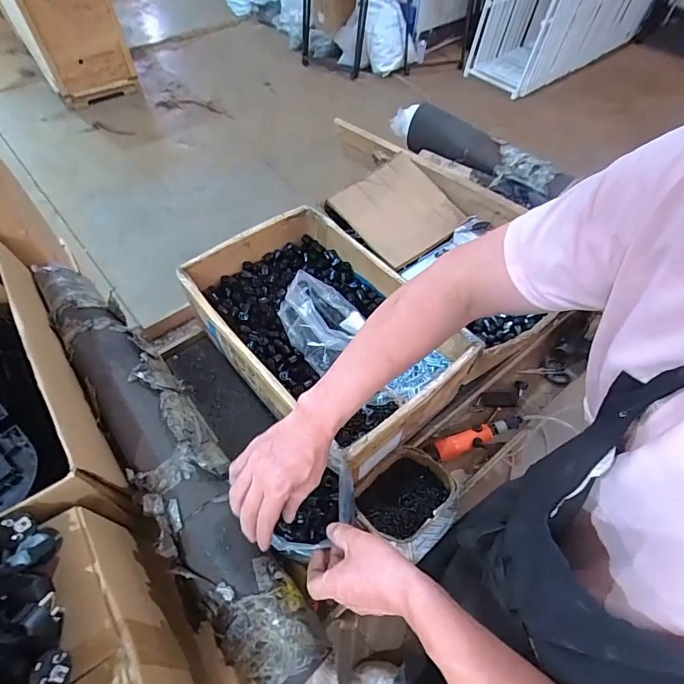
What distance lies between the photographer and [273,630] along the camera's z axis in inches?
19.32

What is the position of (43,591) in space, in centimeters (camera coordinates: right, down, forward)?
(-30.5, 25.5, 42.2)

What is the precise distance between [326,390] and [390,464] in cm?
33.4

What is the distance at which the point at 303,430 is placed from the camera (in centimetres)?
50.7

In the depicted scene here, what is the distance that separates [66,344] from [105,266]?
1.91 metres

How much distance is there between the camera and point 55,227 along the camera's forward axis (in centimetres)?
230.6

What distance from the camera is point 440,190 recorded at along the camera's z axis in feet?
3.44

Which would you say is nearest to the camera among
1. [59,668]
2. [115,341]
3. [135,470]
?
[59,668]

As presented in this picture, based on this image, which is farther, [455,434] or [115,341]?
[455,434]

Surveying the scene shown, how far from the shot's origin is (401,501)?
0.74m

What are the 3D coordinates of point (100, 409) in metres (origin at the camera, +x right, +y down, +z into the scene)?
(-0.394, 0.109, 0.674)

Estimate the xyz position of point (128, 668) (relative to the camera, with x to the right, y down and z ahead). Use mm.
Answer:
(-221, 338, 428)

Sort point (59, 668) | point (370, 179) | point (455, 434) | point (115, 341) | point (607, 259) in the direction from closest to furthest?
point (607, 259)
point (59, 668)
point (115, 341)
point (455, 434)
point (370, 179)

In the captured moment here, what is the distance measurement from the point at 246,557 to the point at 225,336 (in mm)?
373

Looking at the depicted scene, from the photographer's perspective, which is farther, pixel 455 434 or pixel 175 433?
pixel 455 434

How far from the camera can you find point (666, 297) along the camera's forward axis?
270 mm

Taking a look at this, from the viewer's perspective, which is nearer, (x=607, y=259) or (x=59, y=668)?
(x=607, y=259)

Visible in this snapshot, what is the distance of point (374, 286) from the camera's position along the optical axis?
0.92 m

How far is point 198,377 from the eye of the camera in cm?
91.6

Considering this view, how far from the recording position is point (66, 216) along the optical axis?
90.71 inches

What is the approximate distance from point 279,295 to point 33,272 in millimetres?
486

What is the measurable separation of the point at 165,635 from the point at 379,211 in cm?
91.8

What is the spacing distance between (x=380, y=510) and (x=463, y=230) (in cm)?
66.9
